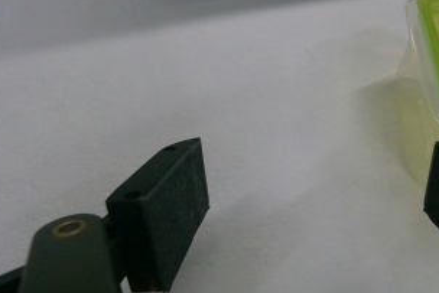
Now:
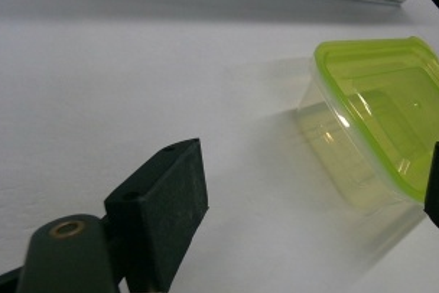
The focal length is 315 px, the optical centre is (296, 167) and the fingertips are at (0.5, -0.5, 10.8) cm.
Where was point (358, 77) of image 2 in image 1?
out of view
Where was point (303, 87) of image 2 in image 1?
[402, 49]
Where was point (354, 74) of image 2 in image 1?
out of view
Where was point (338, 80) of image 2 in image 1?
out of view
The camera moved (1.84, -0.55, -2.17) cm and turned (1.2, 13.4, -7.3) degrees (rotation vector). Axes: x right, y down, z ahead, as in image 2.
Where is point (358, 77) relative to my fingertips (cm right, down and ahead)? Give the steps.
Match in image 1: out of view, so can't triangulate
Depth ~ 19.7 cm
Right of the camera = (x - centre x) * depth / focal length = (358 - 296) * 19.7 / 315 = 3.9 cm
Down from the camera = (y - centre y) * depth / focal length = (77 - 167) * 19.7 / 315 = -5.6 cm
From the fingertips = (right, down, depth) - fingertips = (3.9, -5.6, 19.7) - (0.5, -0.5, 10.8) = (3.4, -5.1, 8.9) cm
Would closing now pinch that exact spot? no
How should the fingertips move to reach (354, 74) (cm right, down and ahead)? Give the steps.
Match in image 1: out of view, so can't triangulate
Depth ~ 19.7 cm
Right of the camera = (x - centre x) * depth / focal length = (354 - 296) * 19.7 / 315 = 3.6 cm
Down from the camera = (y - centre y) * depth / focal length = (74 - 167) * 19.7 / 315 = -5.8 cm
From the fingertips = (right, down, depth) - fingertips = (3.6, -5.8, 19.7) - (0.5, -0.5, 10.8) = (3.1, -5.3, 8.9) cm
Would closing now pinch that exact spot? no
